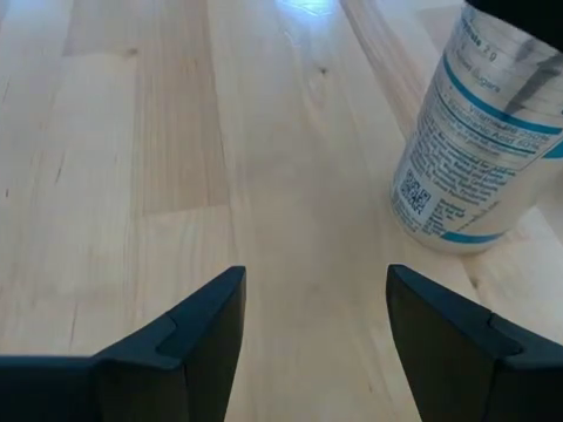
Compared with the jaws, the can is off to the right.
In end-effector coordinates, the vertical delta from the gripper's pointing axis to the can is 4.9 centimetres up.
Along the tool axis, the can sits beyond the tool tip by 0.9 centimetres.
